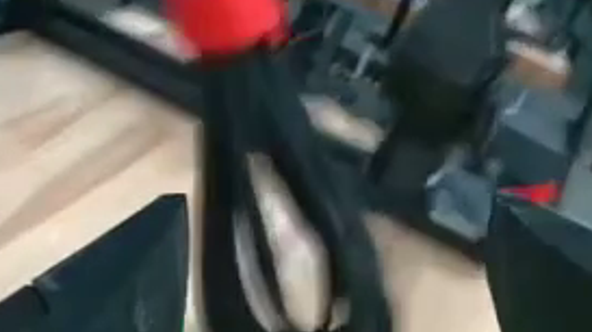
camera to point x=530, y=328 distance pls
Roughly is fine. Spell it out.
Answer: nine centimetres
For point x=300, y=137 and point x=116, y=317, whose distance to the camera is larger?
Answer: point x=300, y=137
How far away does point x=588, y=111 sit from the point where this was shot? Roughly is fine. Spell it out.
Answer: three hundred sixty-five centimetres
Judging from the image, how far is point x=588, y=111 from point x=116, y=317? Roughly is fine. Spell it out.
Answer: three hundred ninety centimetres
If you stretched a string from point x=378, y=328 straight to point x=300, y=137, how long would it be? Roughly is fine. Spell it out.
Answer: four centimetres
